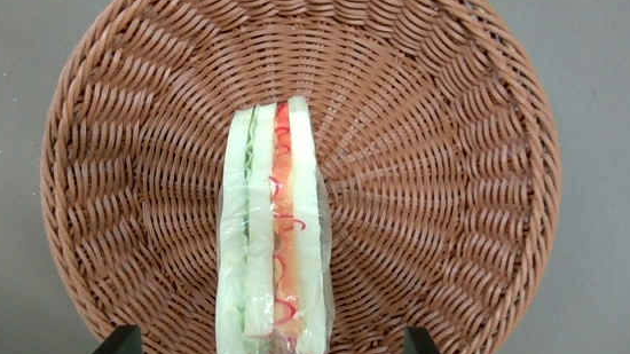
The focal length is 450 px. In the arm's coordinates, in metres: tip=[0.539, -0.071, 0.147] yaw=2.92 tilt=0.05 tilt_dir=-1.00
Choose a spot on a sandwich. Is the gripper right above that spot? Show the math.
Sandwich: pixel (273, 256)
Going straight down, the gripper lands at: (282, 304)
Offset right in the image: about -0.005 m
Offset up in the image: about 0.017 m
Image right, in the arm's axes = (cos(yaw), sin(yaw)) = (cos(2.92), sin(2.92)) = (-0.976, 0.220)
Image up, in the arm's axes = (-sin(yaw), cos(yaw)) = (-0.220, -0.976)
Move = offset right * image right + offset up * image up = -0.005 * (-0.976, 0.220) + 0.017 * (-0.220, -0.976) = (0.001, -0.018) m
Goal = tip + move = (0.539, -0.071) + (0.001, -0.018) = (0.540, -0.089) m
Length of the move = sqrt(0.001^2 + (-0.018)^2) = 0.018 m
Lined up (within 0.02 m)? 0.018 < 0.02, so yes
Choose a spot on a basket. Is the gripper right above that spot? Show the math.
Basket: pixel (455, 140)
Going straight down, the gripper lands at: (282, 304)
Offset right in the image: about 0.103 m
Offset up in the image: about 0.068 m
Image right, in the arm's axes = (cos(yaw), sin(yaw)) = (cos(2.92), sin(2.92)) = (-0.976, 0.220)
Image up, in the arm's axes = (-sin(yaw), cos(yaw)) = (-0.220, -0.976)
Move = offset right * image right + offset up * image up = 0.103 * (-0.976, 0.220) + 0.068 * (-0.220, -0.976) = (-0.115, -0.044) m
Goal = tip + move = (0.539, -0.071) + (-0.115, -0.044) = (0.424, -0.115) m
Length of the move = sqrt((-0.115)^2 + (-0.044)^2) = 0.123 m
Lined up (within 0.02 m)? 0.123 >= 0.02, so no
